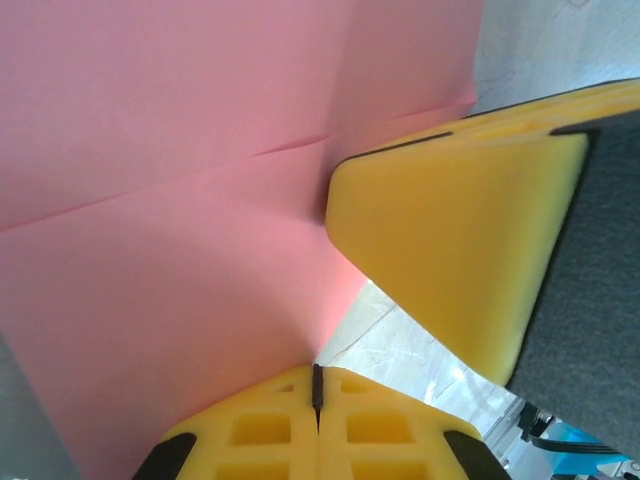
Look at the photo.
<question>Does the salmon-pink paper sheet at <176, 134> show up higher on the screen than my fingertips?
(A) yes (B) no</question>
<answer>A</answer>
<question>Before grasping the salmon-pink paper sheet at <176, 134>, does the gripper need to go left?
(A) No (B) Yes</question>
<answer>B</answer>
